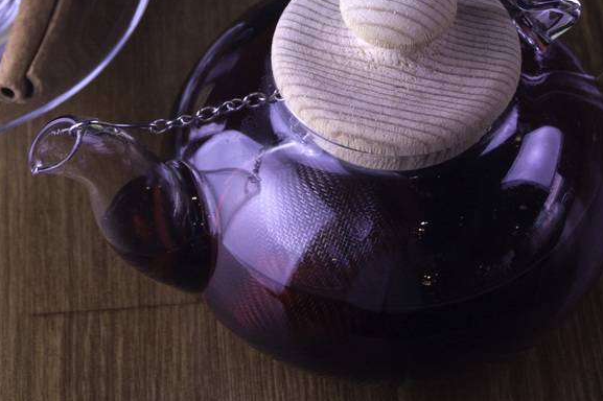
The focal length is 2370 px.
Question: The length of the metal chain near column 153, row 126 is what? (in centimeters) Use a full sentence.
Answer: The longest measurement of the metal chain near column 153, row 126 is around 7.0 centimetres.

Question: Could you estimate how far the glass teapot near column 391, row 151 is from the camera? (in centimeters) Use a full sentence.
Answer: The depth of the glass teapot near column 391, row 151 is 61.0 centimetres.

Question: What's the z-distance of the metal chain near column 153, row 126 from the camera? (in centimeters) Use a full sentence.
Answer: The metal chain near column 153, row 126 sits 67.0 centimetres from the camera.

